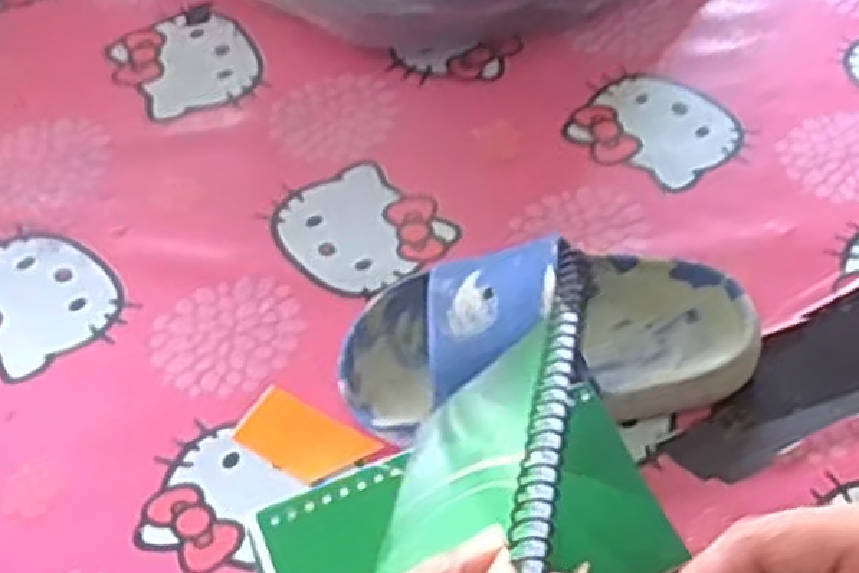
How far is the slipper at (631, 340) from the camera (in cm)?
45.7
